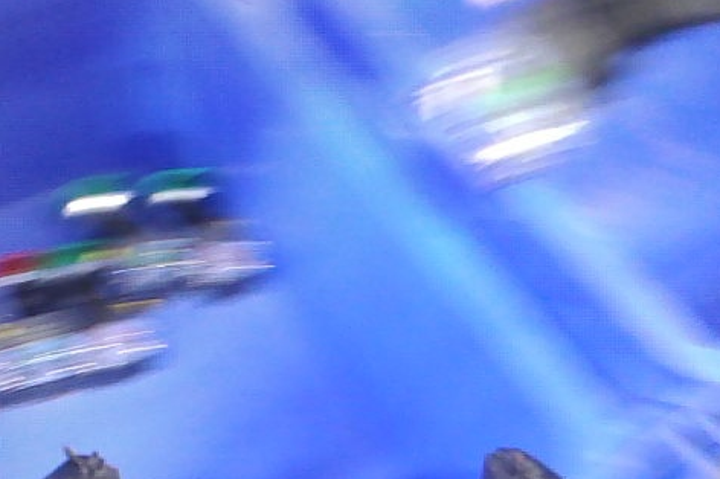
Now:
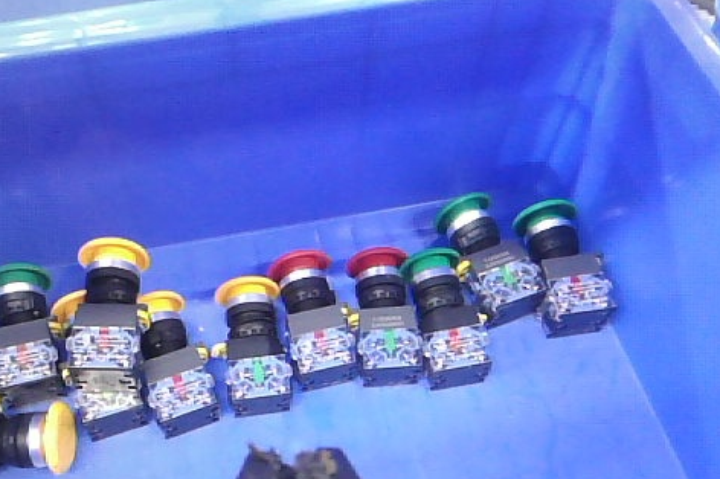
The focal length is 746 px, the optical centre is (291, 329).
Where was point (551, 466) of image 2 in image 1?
[243, 435]
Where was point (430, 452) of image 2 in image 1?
[123, 452]
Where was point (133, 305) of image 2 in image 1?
out of view
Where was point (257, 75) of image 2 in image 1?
out of view
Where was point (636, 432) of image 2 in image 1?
[316, 382]
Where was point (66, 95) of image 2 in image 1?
out of view
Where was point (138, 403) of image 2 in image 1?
out of view
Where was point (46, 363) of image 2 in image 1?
out of view
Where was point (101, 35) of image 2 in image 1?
out of view
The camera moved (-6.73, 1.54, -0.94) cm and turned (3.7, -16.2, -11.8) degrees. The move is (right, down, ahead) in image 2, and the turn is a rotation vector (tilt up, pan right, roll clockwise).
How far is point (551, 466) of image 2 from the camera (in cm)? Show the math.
Match in image 1: (243, 435)
Lens distortion: small
Without the rotation = (243, 435) rotated by (-3.7, 16.2, 11.8) degrees = (429, 497)
Shift in x = 429 - 551 = -122 px
Pixels from centre = 429 - 291 = 138 px
Depth = (focal length * move right - pixels from centre * move ahead) / shift = (746 * (-6.73) - 138 * (-0.94)) / (-122) = (-5020.58 - (-129.72)) / (-122) = -4890.86 / (-122) = 40.1 cm
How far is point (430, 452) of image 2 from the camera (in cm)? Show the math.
Match in image 1: (123, 452)
Lens distortion: small
Without the rotation = (123, 452) rotated by (-3.7, 16.2, 11.8) degrees = (309, 483)
Shift in x = 309 - 430 = -121 px
Pixels from centre = 309 - 291 = 18 px
Depth = (focal length * move right - pixels from centre * move ahead) / shift = (746 * (-6.73) - 18 * (-0.94)) / (-121) = (-5020.58 - (-16.92)) / (-121) = -5003.66 / (-121) = 41.4 cm
